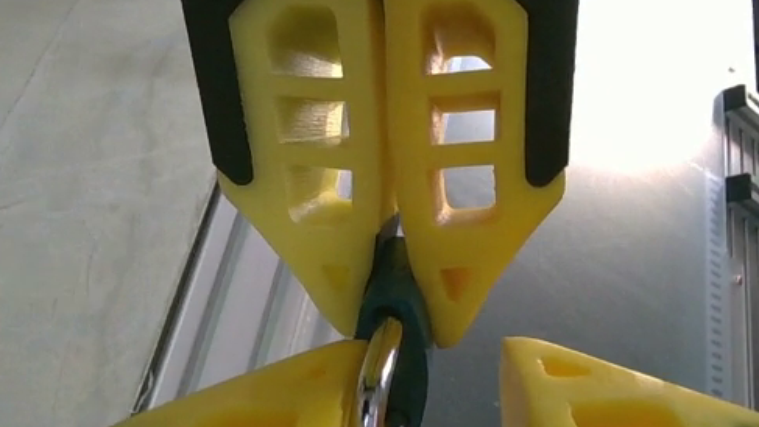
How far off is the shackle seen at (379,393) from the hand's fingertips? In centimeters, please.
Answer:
1.8 cm.
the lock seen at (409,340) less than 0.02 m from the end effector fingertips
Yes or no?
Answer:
Yes.
